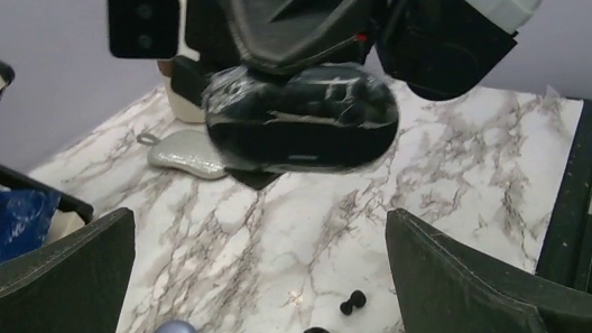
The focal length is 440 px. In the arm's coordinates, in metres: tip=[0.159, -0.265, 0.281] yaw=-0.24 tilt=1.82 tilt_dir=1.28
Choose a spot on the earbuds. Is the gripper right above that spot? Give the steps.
Earbuds: pixel (298, 116)
Spot straight below the gripper: below the image
Error right in the image: about 0.018 m
Error up in the image: about 0.013 m
Image right, in the arm's axes = (cos(yaw), sin(yaw)) = (cos(-0.24), sin(-0.24)) = (0.971, -0.238)
Image up, in the arm's axes = (-sin(yaw), cos(yaw)) = (0.238, 0.971)
Move = error right * image right + error up * image up = 0.018 * (0.971, -0.238) + 0.013 * (0.238, 0.971) = (0.021, 0.008) m
New position = tip + move = (0.159, -0.265) + (0.021, 0.008) = (0.180, -0.257) m
Distance to move = sqrt(0.021^2 + 0.008^2) = 0.022 m
Lined up (within 0.02 m)? 0.022 >= 0.02, so no
